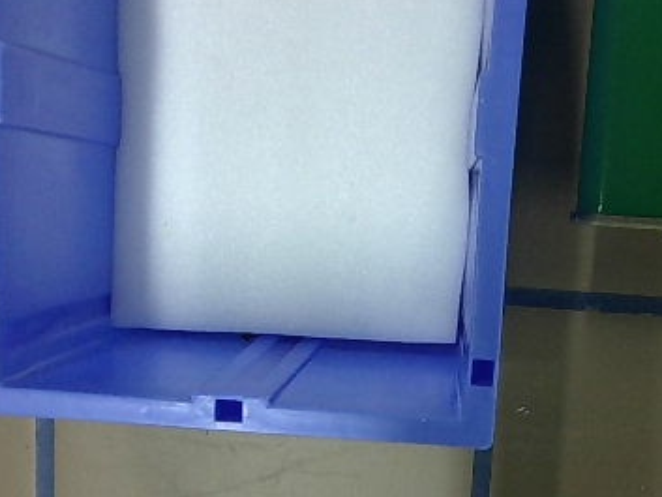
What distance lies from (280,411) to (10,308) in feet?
0.38

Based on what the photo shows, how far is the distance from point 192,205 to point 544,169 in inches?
7.08

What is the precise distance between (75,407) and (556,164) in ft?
0.85

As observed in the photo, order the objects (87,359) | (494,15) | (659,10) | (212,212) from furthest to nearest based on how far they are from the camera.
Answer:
(212,212), (87,359), (659,10), (494,15)

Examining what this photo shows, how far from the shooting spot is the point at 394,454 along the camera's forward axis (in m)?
0.47

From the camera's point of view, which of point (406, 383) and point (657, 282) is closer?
point (406, 383)

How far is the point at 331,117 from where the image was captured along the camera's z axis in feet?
1.40

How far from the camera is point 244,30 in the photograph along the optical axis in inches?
16.95

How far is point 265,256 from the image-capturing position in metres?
0.44

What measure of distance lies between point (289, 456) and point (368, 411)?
6.22 inches

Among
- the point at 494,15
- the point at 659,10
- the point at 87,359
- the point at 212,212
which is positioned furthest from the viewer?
the point at 212,212

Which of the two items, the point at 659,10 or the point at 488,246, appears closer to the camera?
the point at 488,246

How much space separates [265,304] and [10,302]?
0.12m

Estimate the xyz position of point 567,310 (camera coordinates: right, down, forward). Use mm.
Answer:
(126, 33, 452)

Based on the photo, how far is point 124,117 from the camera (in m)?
0.44

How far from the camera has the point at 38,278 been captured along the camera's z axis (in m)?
0.38

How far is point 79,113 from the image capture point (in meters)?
0.40

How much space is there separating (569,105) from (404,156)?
0.309 feet

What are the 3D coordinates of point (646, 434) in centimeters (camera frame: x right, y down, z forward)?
(17.1, 10.1, 45.0)

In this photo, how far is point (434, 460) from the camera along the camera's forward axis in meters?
0.47

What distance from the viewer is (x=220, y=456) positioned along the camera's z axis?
0.49m

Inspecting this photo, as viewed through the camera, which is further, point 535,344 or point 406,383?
point 535,344

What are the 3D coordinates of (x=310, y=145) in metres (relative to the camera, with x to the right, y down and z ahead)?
(-0.009, -0.050, 0.430)
